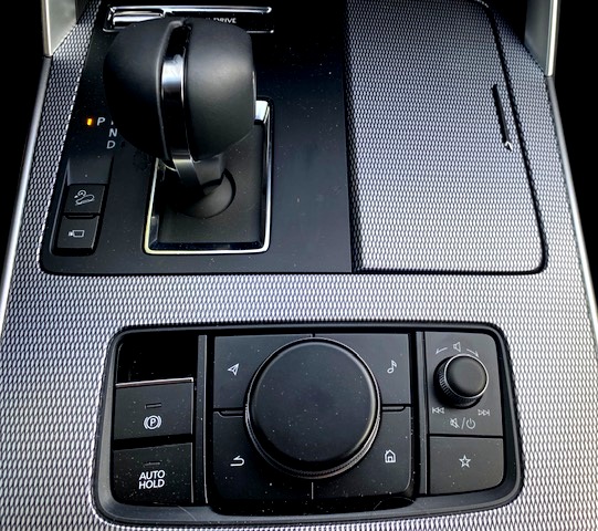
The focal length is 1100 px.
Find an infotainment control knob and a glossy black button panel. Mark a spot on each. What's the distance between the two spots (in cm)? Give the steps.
Infotainment control knob: at (313, 409), depth ≈ 42.4 cm
Glossy black button panel: at (302, 407), depth ≈ 42.4 cm
Gap across the image ≈ 0.4 cm
Depth gap = 42.4 − 42.4 = 0.0 cm
Total distance = √(gap across the image² + depth gap²) = √(0.4² + 0.0²) = 0.4 cm
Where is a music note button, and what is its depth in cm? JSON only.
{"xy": [384, 362], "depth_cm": 44.9}
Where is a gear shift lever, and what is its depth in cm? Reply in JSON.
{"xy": [185, 101], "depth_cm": 40.7}
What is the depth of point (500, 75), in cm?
52.9
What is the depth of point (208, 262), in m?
0.464
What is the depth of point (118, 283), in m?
0.459
